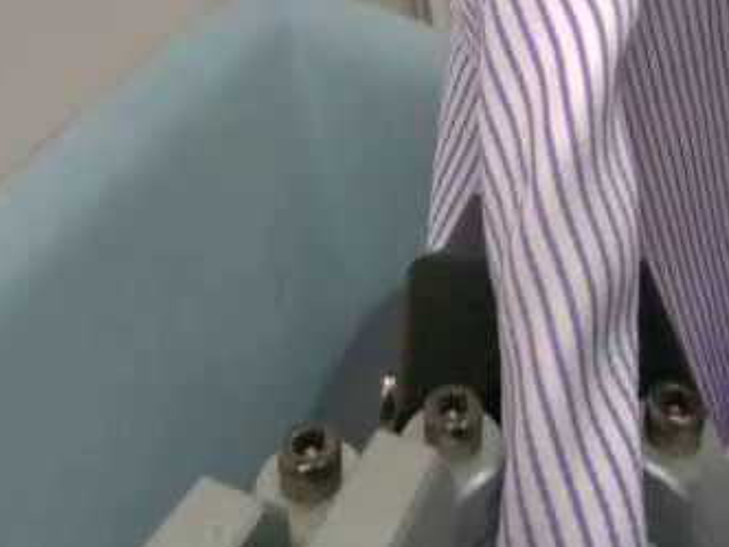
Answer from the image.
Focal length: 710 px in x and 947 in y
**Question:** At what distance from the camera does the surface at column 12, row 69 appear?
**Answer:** Close to 70.9 cm.

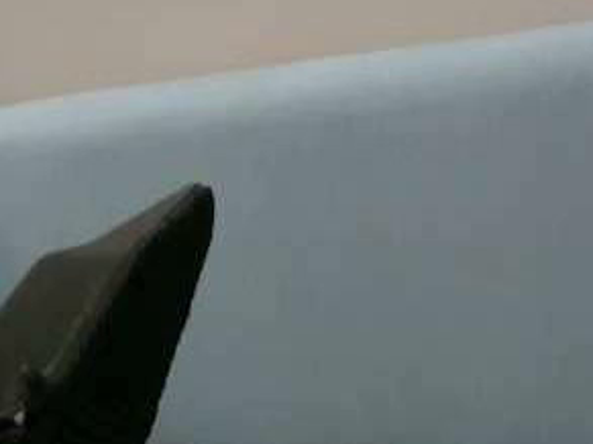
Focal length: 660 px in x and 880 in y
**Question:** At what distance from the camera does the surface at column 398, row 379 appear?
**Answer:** Close to 82.5 cm.

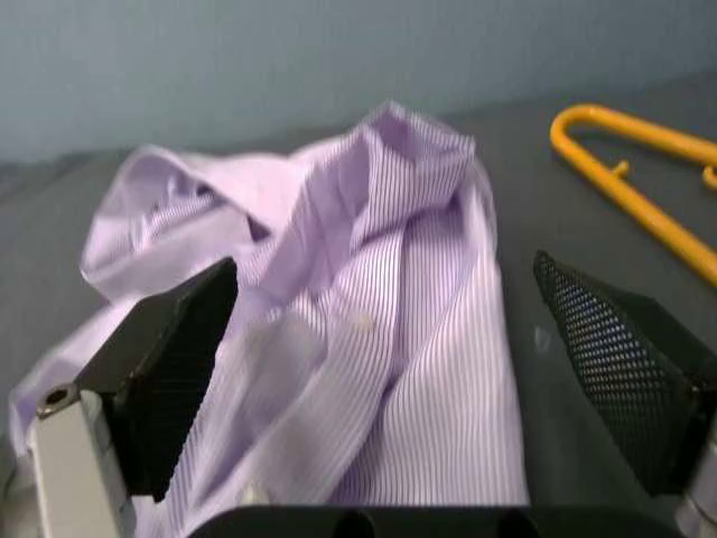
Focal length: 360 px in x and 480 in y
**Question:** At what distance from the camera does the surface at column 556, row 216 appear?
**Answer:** Close to 27.6 cm.

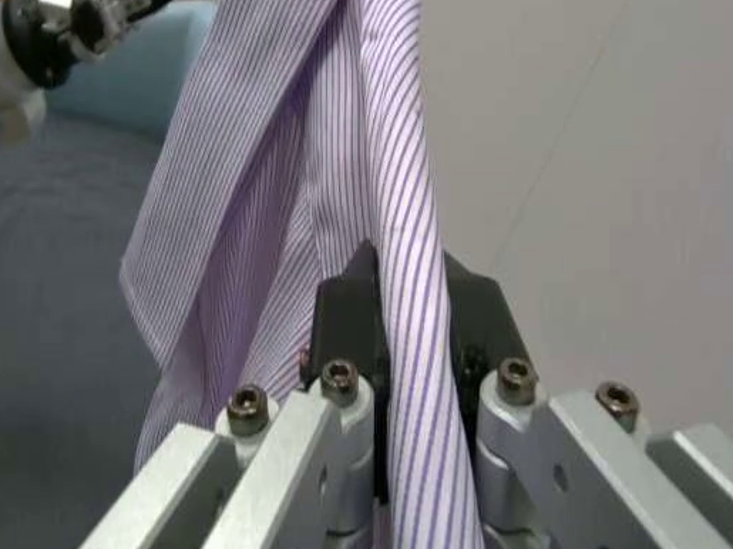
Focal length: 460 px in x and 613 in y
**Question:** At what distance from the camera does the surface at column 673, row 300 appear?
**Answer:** Close to 62.9 cm.

